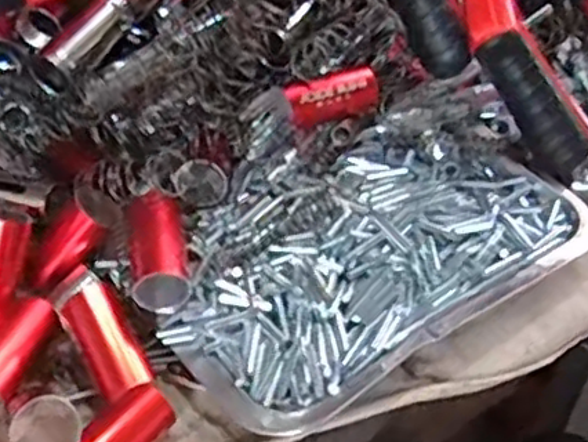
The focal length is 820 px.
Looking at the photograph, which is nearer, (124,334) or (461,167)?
(124,334)

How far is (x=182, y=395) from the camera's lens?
430 mm

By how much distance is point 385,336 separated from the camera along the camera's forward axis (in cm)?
42.5

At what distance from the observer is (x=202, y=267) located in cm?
44.6

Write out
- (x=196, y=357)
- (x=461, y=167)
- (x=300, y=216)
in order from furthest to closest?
(x=461, y=167), (x=300, y=216), (x=196, y=357)

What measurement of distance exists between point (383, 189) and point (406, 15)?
12.2 centimetres

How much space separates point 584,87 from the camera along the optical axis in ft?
1.956

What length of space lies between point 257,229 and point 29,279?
0.142 meters

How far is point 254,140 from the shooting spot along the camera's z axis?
0.493 m

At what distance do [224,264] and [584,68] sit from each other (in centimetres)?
32.7

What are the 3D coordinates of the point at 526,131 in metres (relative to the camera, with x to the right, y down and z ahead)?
(0.149, -0.057, 0.525)

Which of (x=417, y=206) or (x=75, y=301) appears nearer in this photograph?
(x=75, y=301)

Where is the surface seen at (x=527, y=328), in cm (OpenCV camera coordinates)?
(13.6, 6.2, 47.2)

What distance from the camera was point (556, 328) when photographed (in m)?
0.476

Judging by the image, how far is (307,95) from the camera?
48.1 centimetres

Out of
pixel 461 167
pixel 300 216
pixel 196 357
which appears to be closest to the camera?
pixel 196 357

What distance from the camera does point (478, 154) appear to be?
527 millimetres

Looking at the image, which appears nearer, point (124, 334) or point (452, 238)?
point (124, 334)

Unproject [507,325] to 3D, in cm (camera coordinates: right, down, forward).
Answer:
(12.4, 6.0, 47.2)

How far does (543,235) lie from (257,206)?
0.562ft

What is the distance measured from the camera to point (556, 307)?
1.571 feet

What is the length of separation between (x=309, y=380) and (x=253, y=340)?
3.7 cm

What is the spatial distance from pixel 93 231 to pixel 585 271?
0.971ft
